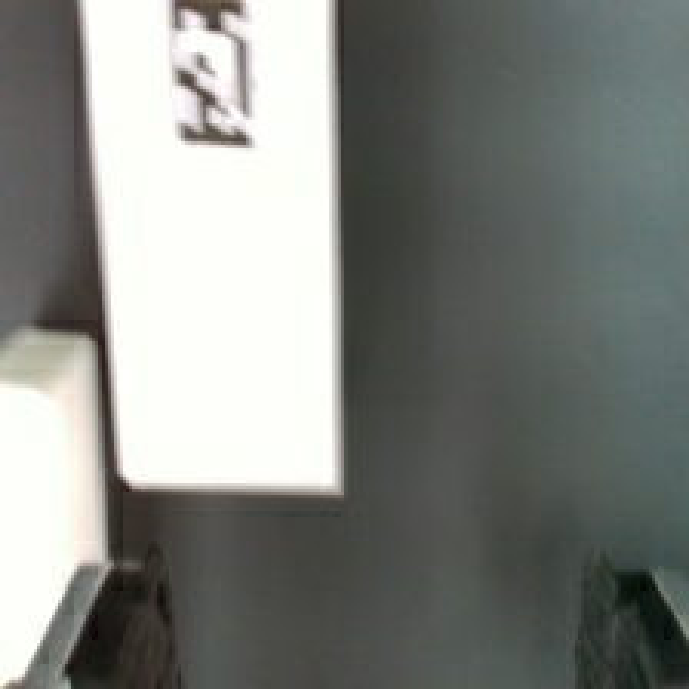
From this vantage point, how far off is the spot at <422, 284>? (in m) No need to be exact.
about 0.16 m
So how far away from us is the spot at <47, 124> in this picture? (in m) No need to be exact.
about 0.15 m
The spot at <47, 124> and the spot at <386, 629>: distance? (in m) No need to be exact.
about 0.14 m
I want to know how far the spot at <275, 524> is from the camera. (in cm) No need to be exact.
about 17 cm
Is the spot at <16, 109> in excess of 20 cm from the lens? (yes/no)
no
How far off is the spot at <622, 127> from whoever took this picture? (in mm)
about 154 mm
